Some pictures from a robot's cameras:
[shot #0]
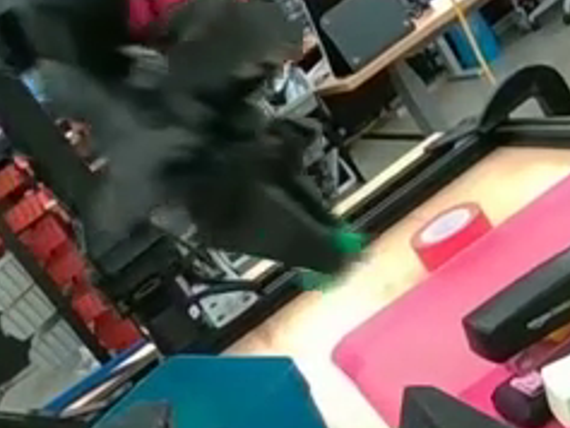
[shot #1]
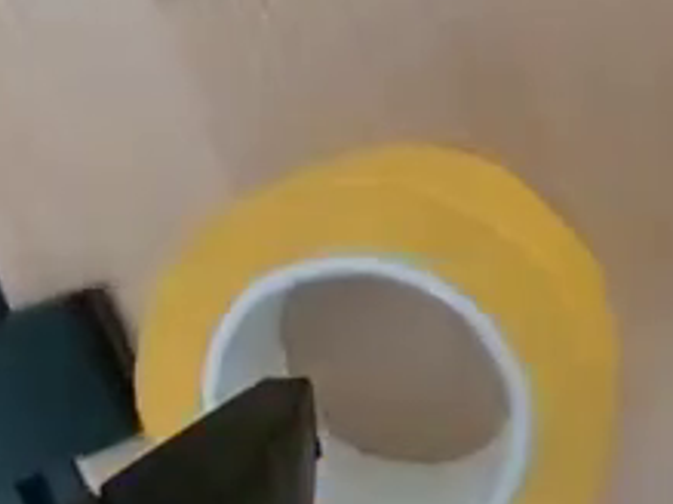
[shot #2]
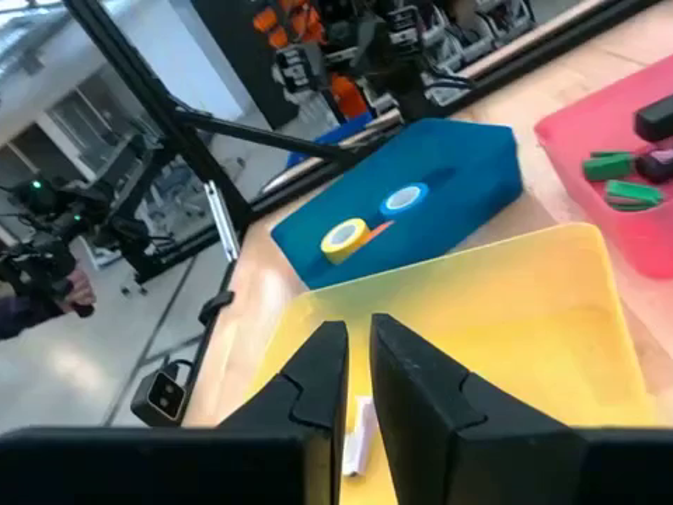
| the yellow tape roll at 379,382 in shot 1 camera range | 0.16 metres |
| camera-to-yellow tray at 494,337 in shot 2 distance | 0.36 metres |
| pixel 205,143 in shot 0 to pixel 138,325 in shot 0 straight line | 0.42 metres |
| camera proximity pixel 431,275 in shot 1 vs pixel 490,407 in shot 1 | pixel 431,275 in shot 1 |
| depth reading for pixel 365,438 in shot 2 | 0.34 metres |
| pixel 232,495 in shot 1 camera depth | 0.08 metres |
